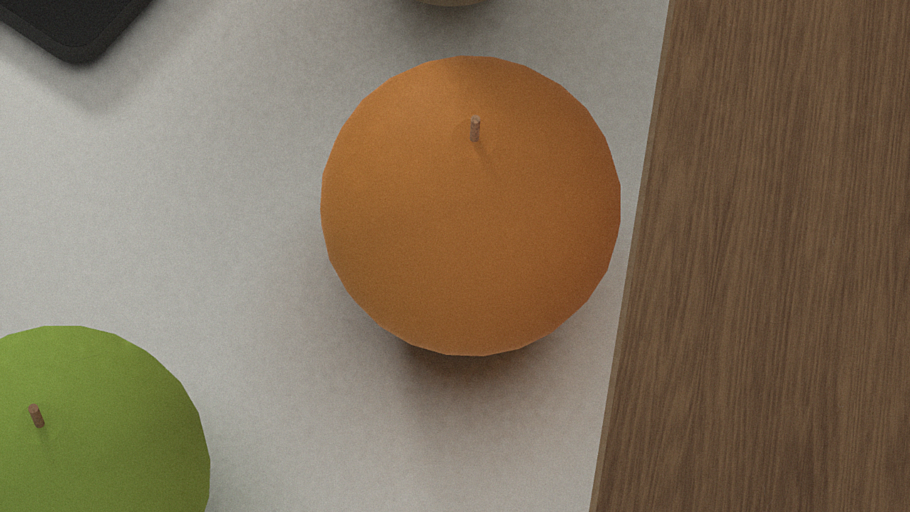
Which one is farther, camera-wise: the spot at pixel 507,203 or the spot at pixel 141,14? Answer: the spot at pixel 141,14
Q: distance between the spot at pixel 141,14 and the spot at pixel 527,114? Give it in centimetres. Answer: about 16 centimeters
I need the actual distance from the spot at pixel 178,341 to the spot at pixel 75,474, not the on-screen one. Give it in centimetres. Answer: about 10 centimeters
what depth is the spot at pixel 357,110 at
Give it in centimetres. Answer: about 58 centimeters
The spot at pixel 75,474 nearer to the lens than the spot at pixel 539,60? Answer: yes
How far does the camera sit from the spot at pixel 527,114? Give it in centimetres. Answer: about 56 centimeters
How far would I have to move to get from the spot at pixel 357,110 to the spot at pixel 539,60 in a straight line? Give it in centimetres. Answer: about 9 centimeters
At what distance from the camera does the spot at pixel 178,341 appear? Give it in centimetres. Answer: about 62 centimeters
